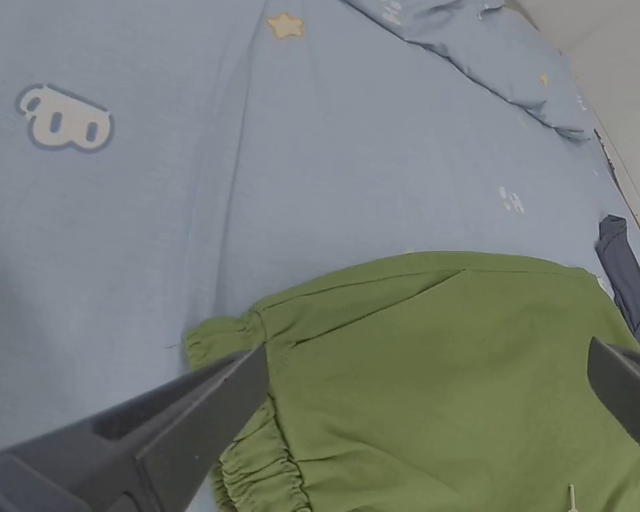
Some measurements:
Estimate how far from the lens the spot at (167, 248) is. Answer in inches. ~6.6 inches
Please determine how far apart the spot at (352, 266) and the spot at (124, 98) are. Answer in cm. ~15.5 centimetres
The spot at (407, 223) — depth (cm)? ~25.5 centimetres
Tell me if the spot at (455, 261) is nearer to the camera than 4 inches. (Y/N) N
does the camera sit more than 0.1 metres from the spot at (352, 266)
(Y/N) Y
